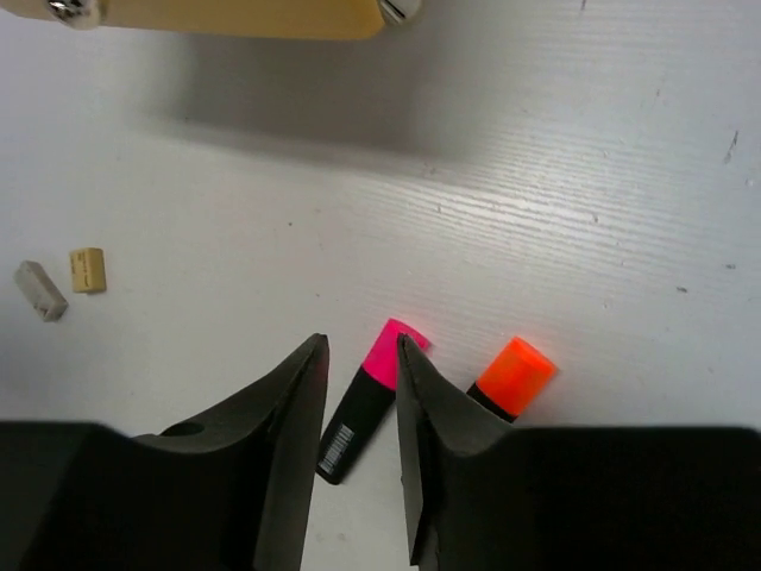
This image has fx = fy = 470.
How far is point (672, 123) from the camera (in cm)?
22.1
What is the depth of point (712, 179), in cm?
21.5
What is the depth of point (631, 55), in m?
0.227
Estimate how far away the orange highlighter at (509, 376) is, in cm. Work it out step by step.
True size ~ 2.7 cm
Endpoints: (491, 361), (534, 397)
Size in the image = sqrt((534 - 491)**2 + (397 - 361)**2) = 56 px
Distance = focal length * true size / size in the image = 470 * 2.7 / 56 = 22.7 cm
